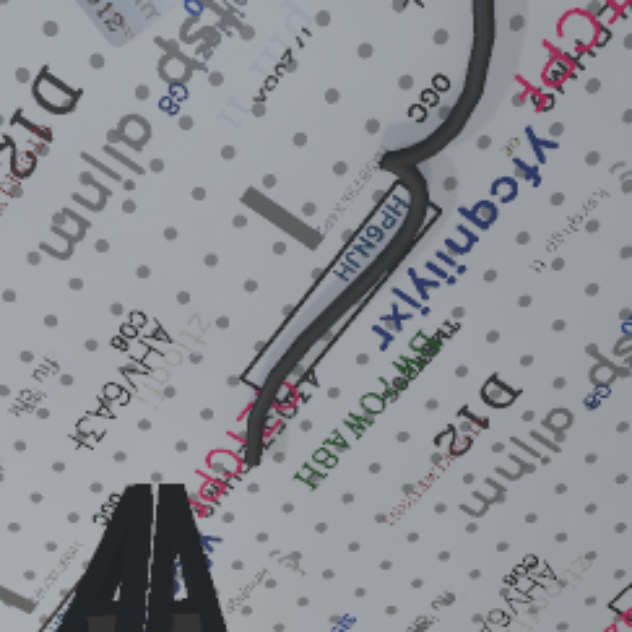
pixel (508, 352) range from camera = 30.2 centimeters
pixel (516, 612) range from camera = 34.5 centimeters
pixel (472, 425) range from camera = 31.1 centimeters
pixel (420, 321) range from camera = 29.3 centimeters
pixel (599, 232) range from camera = 29.0 centimeters
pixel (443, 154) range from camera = 27.4 centimeters
